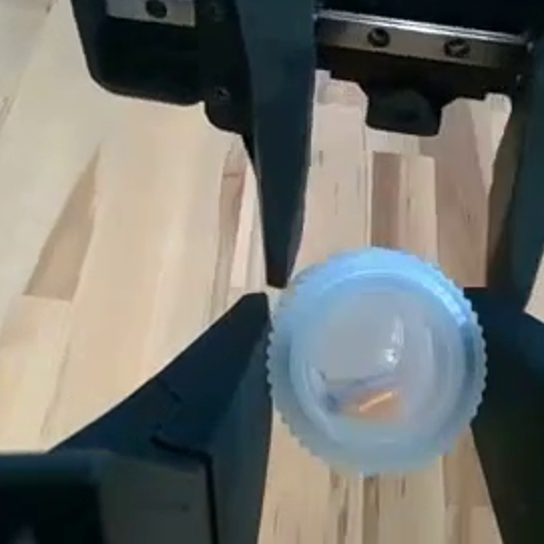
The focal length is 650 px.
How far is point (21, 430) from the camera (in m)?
0.356
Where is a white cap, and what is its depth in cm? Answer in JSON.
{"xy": [378, 350], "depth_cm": 9.3}
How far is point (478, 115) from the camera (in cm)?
48.9
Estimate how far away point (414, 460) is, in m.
0.092
